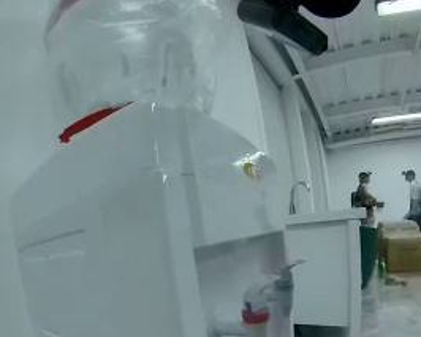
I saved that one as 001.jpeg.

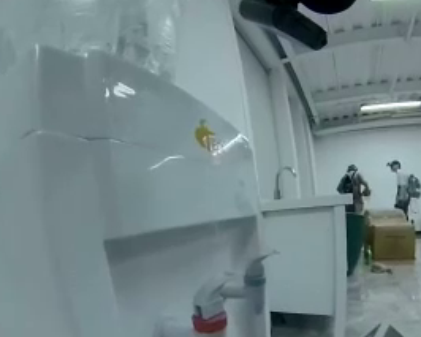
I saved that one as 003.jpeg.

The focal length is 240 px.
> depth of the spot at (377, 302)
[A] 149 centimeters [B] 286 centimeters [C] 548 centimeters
[A] 149 centimeters
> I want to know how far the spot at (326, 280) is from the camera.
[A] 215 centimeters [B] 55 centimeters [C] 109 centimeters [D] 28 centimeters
[C] 109 centimeters
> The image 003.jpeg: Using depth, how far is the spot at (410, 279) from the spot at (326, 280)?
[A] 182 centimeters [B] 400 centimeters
[A] 182 centimeters
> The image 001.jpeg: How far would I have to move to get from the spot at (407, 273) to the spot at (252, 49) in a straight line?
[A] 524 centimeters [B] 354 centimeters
[B] 354 centimeters
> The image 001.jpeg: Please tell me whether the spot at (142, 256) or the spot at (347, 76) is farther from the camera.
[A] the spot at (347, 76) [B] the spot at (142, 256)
[A] the spot at (347, 76)
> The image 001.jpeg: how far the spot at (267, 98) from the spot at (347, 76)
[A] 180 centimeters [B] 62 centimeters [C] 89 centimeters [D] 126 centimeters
[A] 180 centimeters
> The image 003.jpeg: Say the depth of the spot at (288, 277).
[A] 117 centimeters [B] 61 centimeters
[A] 117 centimeters
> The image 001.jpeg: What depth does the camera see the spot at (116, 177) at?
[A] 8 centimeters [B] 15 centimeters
[B] 15 centimeters
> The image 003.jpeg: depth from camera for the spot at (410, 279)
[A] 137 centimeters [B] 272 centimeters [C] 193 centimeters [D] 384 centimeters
[C] 193 centimeters
